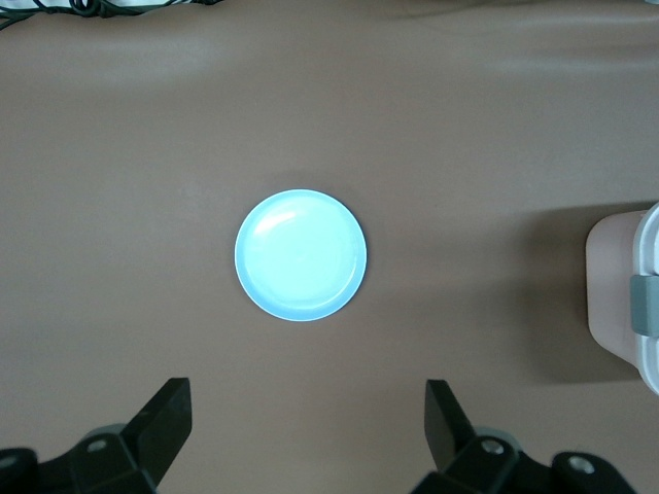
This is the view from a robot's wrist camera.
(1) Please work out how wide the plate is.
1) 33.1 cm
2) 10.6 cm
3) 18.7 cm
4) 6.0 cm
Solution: 3) 18.7 cm
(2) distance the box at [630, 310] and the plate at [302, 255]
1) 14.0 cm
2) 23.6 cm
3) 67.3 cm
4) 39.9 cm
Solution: 4) 39.9 cm
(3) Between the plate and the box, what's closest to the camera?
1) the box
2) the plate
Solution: 1) the box
